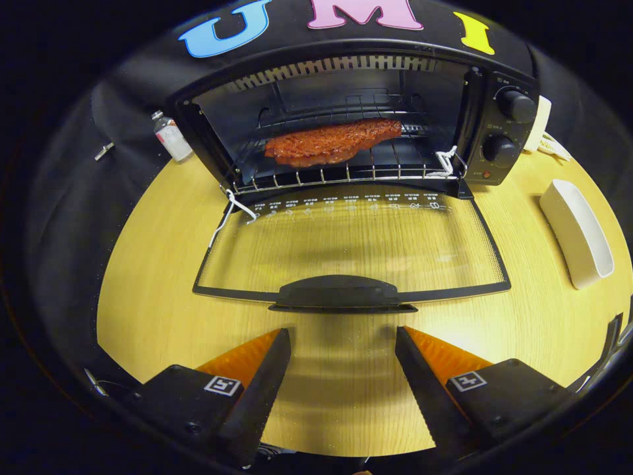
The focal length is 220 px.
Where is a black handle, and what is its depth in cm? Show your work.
Pixel: (342, 295)
Opposite edges: (277, 294), (399, 294)
Size in pixels = 399 − 277 = 122 px
Real size ≈ 10.9 cm
Distance from the camera = focal length × real size / size in pixels = 220 × 10.9 / 122 = 19.7 cm
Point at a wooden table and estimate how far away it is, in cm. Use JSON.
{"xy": [161, 290], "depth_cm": 23.9}
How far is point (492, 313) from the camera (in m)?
0.152
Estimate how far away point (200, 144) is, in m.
0.171
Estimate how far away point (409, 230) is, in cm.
20.9
